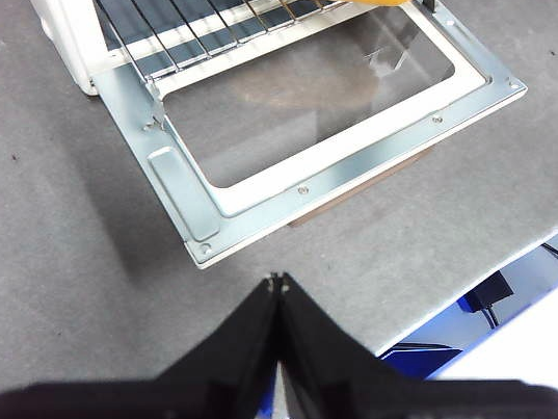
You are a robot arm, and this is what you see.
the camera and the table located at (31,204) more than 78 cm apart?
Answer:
No.
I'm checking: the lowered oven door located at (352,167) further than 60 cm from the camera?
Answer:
No.
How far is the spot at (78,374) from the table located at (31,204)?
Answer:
12.3 cm.
